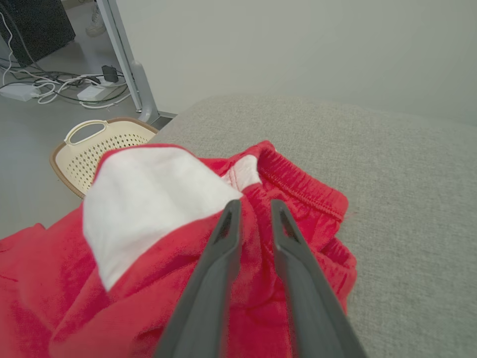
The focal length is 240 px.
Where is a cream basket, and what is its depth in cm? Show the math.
Pixel: (92, 144)
Opposite edges: (59, 178), (129, 118)
Size in pixels = sqrt((129 - 59)^2 + (178 - 118)^2) = 92 px
True size ≈ 23.7 cm
Distance = focal length * true size / size in pixels = 240 * 23.7 / 92 = 61.8 cm
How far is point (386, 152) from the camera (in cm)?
23.5
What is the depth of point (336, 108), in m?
0.313
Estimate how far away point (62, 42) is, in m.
1.261
